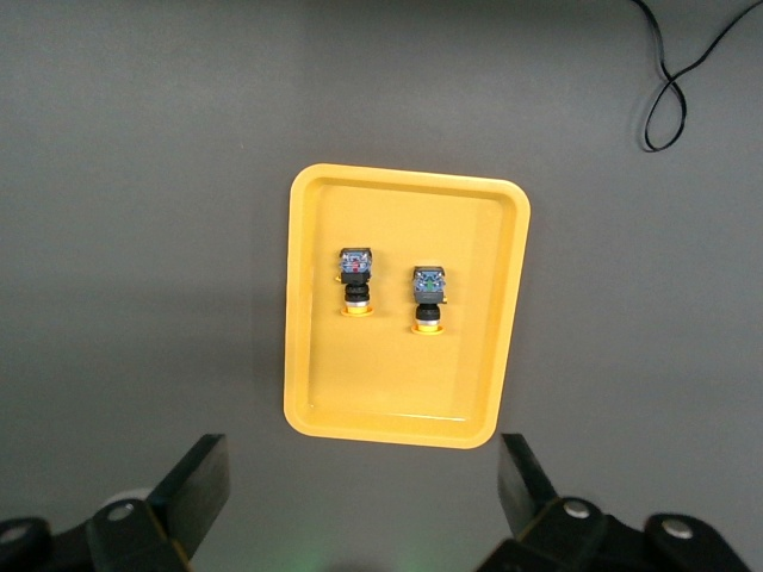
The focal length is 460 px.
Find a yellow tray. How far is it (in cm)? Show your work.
Location: (477, 215)
Endpoints: (389, 442), (413, 172)
Apparent size = √((413 - 389)² + (442 - 172)²) = 271 px
True size ≈ 33.1 cm
Depth = focal length × true size / apparent size = 460 × 33.1 / 271 = 56.2 cm
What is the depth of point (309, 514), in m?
0.642
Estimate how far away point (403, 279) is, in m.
0.551
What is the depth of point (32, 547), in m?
0.096
